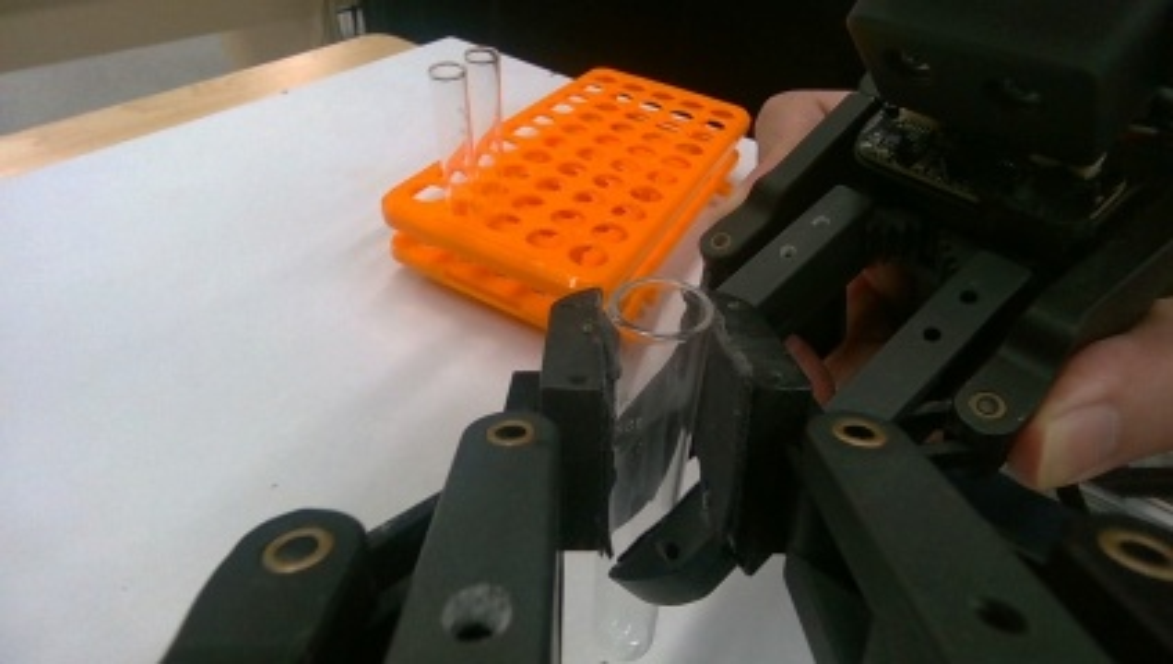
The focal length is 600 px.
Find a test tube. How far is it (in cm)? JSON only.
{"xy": [446, 73], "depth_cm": 23.8}
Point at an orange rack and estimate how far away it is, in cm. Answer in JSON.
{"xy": [562, 219], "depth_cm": 29.5}
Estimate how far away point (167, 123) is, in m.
0.451
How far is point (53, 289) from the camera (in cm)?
28.3
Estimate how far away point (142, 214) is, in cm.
33.4
